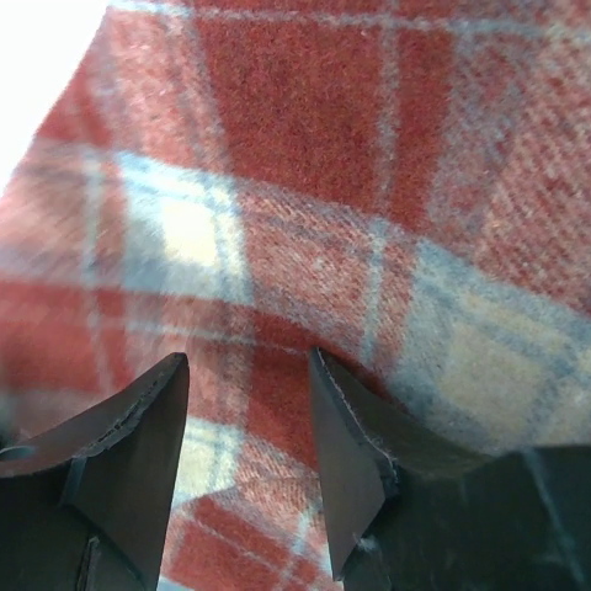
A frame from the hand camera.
[INFO] plaid cloth position in the image: [362, 185]
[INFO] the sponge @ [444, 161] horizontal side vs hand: not in this picture
